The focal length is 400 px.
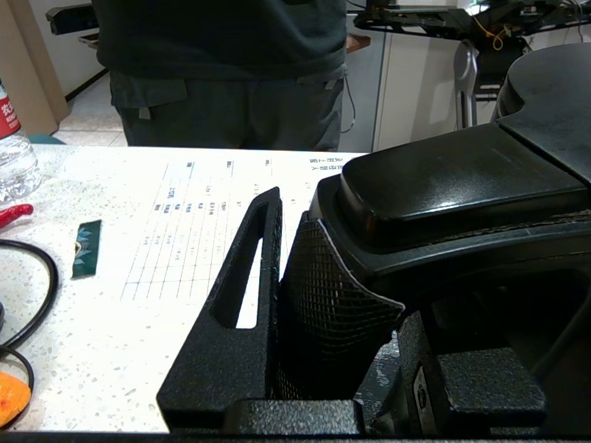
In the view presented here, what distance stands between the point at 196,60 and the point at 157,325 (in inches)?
14.83

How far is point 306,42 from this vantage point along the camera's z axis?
0.53m

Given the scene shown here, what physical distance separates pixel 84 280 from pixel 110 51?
1.220 feet

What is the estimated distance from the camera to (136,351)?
10.09 inches

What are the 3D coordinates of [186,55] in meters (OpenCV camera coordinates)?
(-0.142, -0.215, 0.519)

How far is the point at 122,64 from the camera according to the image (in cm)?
53.5

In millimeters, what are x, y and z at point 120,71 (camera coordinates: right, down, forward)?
(-238, -204, 545)

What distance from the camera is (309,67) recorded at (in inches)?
21.41

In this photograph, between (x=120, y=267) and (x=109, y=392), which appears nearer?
(x=109, y=392)

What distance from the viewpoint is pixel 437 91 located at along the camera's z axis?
1505 mm

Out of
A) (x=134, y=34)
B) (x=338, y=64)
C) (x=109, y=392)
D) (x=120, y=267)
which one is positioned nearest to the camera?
(x=109, y=392)

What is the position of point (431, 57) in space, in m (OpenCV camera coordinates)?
(0.480, -0.578, 1.405)

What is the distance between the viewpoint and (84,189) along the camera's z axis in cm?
39.7

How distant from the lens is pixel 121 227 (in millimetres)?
349

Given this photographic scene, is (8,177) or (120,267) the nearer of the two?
(120,267)

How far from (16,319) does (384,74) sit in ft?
4.68

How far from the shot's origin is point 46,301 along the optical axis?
27.7 cm

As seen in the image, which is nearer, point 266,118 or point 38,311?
point 38,311

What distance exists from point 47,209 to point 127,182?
76 mm

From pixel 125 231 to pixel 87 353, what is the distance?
0.12 meters

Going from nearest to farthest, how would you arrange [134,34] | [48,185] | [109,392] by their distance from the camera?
[109,392]
[48,185]
[134,34]

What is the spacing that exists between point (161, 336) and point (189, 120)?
369 millimetres

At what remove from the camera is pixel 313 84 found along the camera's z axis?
565mm
